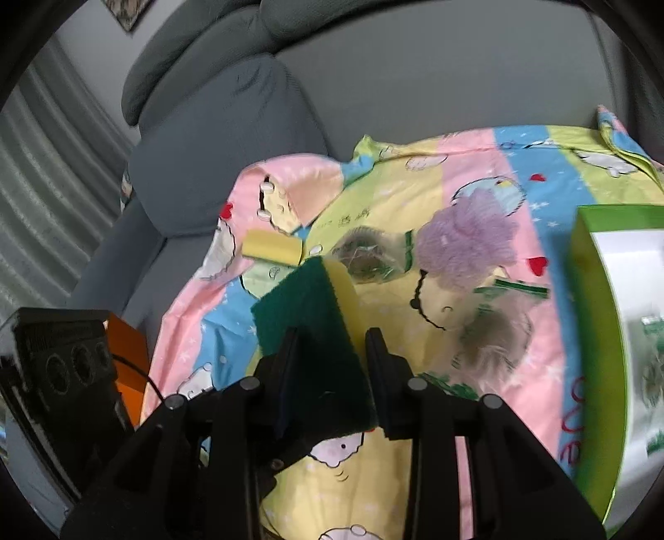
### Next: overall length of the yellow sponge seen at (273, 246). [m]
0.095 m or so.

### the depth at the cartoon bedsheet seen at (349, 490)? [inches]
Roughly 6.4 in.

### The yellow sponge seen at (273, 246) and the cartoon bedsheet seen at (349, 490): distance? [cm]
Roughly 34.4 cm.

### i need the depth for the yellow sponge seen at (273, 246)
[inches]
Maybe 15.5 in.

